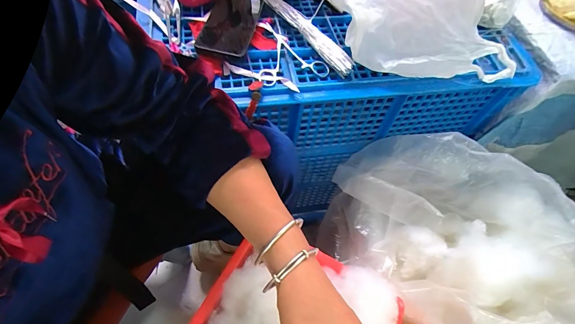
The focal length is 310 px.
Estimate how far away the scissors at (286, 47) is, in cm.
51.7
